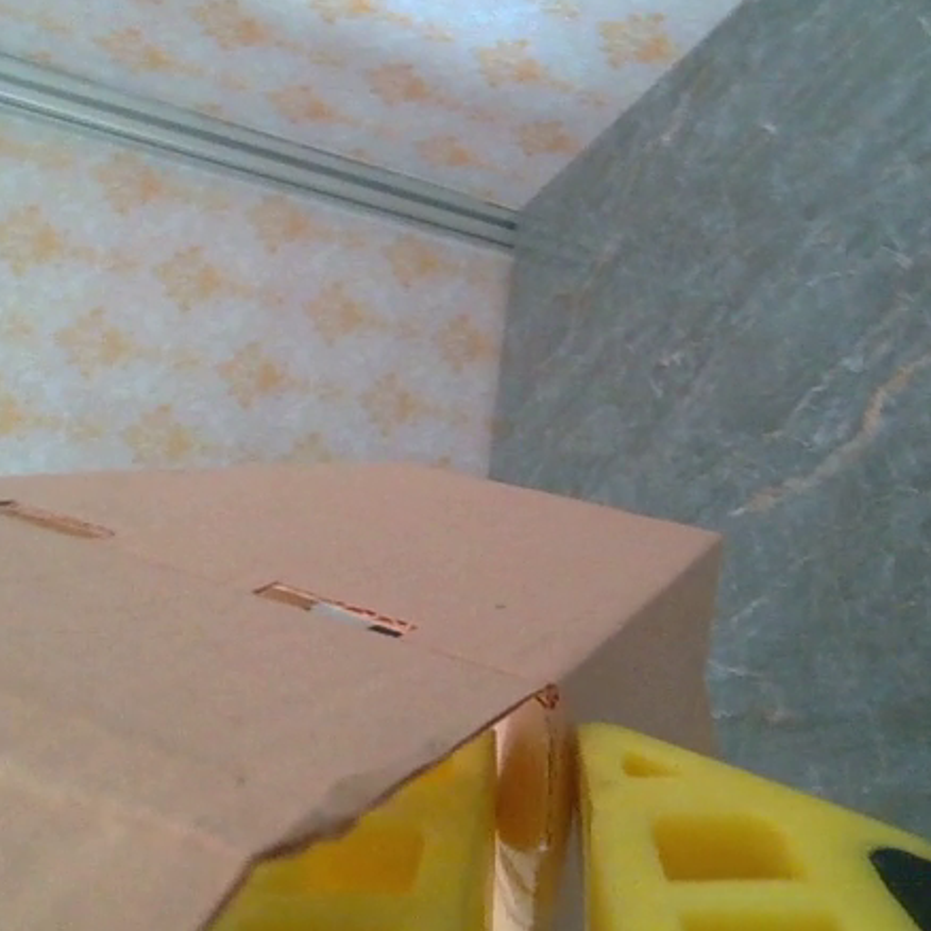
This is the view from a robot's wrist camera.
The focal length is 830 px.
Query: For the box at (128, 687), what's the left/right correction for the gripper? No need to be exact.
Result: 3 cm left
